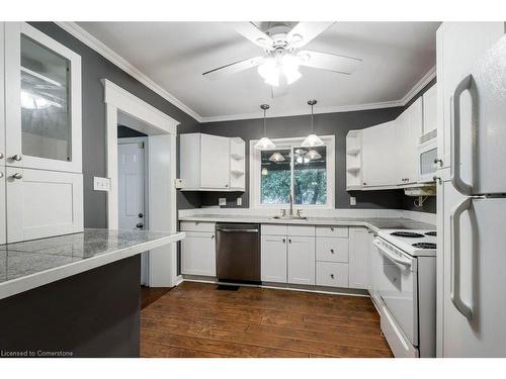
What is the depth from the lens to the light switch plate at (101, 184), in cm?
191.7
